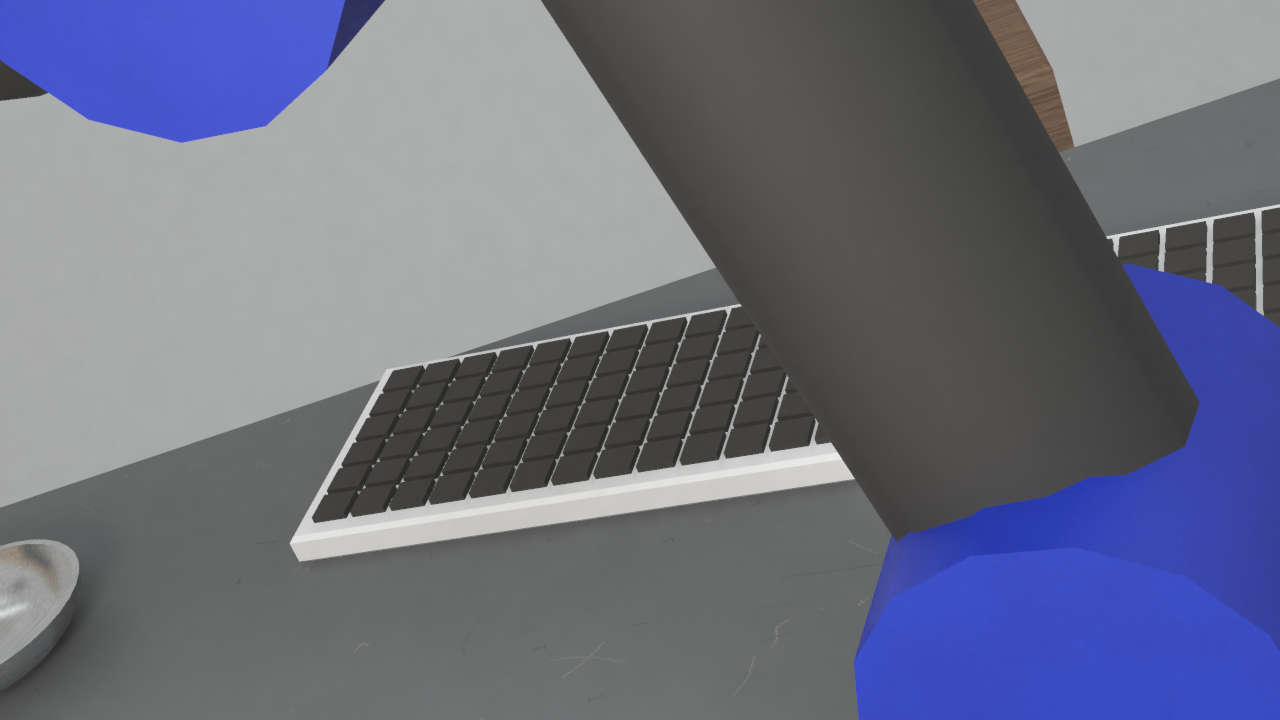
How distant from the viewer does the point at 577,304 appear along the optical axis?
272.9cm

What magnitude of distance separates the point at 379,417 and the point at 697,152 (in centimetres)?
61.8

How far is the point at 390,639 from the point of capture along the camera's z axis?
0.849 meters

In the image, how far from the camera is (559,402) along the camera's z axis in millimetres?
924

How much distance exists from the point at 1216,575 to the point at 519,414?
0.572m

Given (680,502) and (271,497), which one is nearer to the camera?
(680,502)

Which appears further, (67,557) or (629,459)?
(67,557)

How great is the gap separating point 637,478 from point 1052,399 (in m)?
0.482

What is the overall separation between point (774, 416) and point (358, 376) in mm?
1960

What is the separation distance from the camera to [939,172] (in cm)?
36.5

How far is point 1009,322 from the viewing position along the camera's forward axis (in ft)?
1.236

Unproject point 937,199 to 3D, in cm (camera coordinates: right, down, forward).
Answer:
(5.1, -2.7, 36.6)

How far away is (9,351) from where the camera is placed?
127.99 inches

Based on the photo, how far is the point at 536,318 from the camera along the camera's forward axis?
2736 millimetres

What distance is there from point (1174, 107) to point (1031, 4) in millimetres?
451

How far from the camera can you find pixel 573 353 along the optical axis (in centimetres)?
95.7

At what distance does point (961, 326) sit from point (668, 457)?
1.595 feet

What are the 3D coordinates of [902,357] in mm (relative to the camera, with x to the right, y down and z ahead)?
(47, 0, 379)

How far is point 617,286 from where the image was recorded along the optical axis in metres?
2.732

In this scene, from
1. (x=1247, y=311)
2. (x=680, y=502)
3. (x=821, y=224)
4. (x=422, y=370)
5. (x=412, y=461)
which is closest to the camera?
(x=821, y=224)

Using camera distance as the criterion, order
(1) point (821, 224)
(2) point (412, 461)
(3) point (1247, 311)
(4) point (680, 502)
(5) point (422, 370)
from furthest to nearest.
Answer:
(5) point (422, 370) → (2) point (412, 461) → (4) point (680, 502) → (3) point (1247, 311) → (1) point (821, 224)

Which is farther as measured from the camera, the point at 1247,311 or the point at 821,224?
the point at 1247,311

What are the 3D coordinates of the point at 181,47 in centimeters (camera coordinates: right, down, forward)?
(-8.3, -5.7, 38.7)
